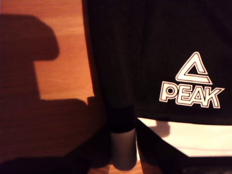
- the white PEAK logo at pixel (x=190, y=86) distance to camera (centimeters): 12.7
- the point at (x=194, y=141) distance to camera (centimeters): 14.4
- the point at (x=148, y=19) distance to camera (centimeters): 11.3
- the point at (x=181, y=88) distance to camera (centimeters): 12.6
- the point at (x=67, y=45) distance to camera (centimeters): 11.3
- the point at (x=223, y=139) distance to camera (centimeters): 14.7
